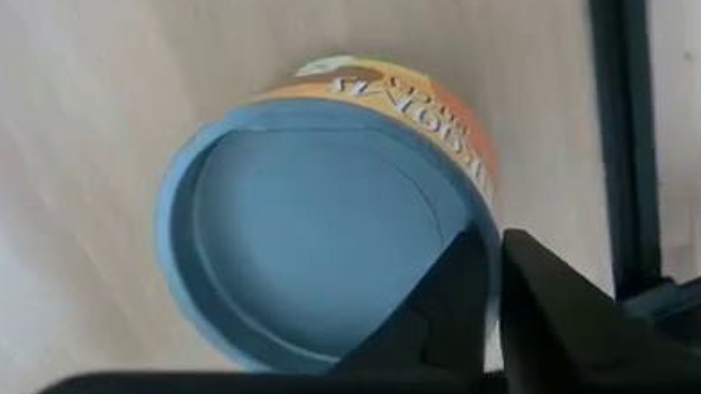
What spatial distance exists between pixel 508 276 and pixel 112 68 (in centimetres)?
9.4

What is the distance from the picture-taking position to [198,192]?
4.72 inches

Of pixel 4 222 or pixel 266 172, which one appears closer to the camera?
pixel 266 172

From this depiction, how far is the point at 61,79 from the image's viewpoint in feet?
0.436

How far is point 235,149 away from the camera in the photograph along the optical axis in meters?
0.115

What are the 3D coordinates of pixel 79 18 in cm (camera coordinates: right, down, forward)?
(-5.5, -3.7, 12.6)

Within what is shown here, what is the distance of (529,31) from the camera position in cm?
12.5

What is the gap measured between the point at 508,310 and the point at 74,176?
0.107m

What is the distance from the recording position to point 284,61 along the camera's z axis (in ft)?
0.422

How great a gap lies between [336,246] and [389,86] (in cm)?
3.4

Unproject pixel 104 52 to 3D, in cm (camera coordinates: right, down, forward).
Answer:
(-5.1, -3.1, 12.9)

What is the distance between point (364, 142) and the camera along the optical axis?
110 mm

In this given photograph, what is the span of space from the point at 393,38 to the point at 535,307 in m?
0.072

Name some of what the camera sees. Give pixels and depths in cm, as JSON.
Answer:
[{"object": "can", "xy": [327, 237], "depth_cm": 12.1}]

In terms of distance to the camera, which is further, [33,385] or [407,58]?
[33,385]

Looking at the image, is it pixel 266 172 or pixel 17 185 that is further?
pixel 17 185

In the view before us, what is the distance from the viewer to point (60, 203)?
5.90 inches

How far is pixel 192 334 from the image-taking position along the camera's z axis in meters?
0.173
